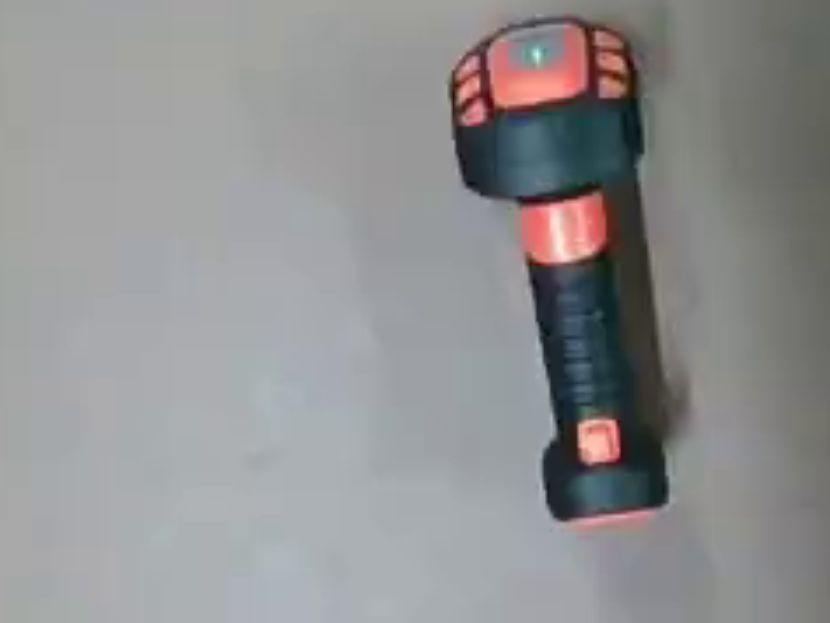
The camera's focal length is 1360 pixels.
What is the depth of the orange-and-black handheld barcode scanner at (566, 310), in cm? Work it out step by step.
Real size ≈ 19.4 cm
Edges: (538, 21), (588, 522)
Size in the image = √((588 - 538)² + (522 - 21)²) = 503 px
Depth = focal length × real size / size in the image = 1360 × 19.4 / 503 = 52.5 cm
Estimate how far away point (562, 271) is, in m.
0.516
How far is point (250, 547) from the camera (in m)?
0.612
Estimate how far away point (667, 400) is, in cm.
58.0
